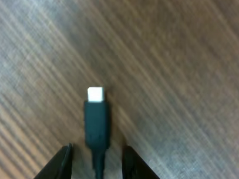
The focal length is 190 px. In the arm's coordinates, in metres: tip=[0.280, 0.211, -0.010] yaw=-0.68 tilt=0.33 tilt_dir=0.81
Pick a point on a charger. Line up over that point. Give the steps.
Charger: pixel (96, 118)
Going straight down, the gripper lands at: (96, 155)
Offset right in the picture ≈ 0.000 m
Offset up in the picture ≈ 0.019 m
Picture right, in the arm's axes = (cos(yaw), sin(yaw)) = (cos(-0.68), sin(-0.68)) = (0.778, -0.629)
Picture up, in the arm's axes = (-sin(yaw), cos(yaw)) = (0.629, 0.778)
Move = offset right × picture right + offset up × picture up = 0.000 × (0.778, -0.629) + 0.019 × (0.629, 0.778) = (0.012, 0.015) m
Target = tip + move = (0.280, 0.211) + (0.012, 0.015) = (0.292, 0.226) m
Distance to move = √(0.012² + 0.015²) = 0.019 m
Lined up before the move (within 0.02 m)? 0.019 < 0.02, so yes
